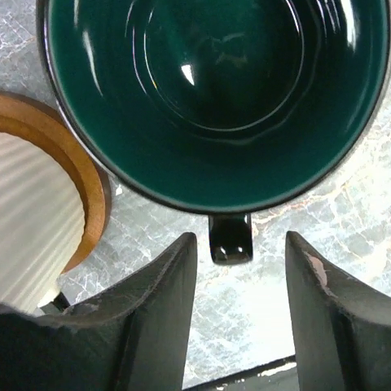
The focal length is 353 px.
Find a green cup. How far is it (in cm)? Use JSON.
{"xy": [219, 91], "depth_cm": 15.8}
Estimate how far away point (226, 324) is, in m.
0.24
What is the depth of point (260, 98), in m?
0.16
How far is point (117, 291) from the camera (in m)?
0.09
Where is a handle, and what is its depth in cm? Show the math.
Pixel: (229, 238)
Edges: (209, 240), (252, 238)
Apparent span = √((252 − 209)² + (240 − 238)²) = 43 px
Actual span ≈ 1.6 cm
Depth = focal length × actual span ÷ apparent span = 353 × 1.6 ÷ 43 = 13.1 cm
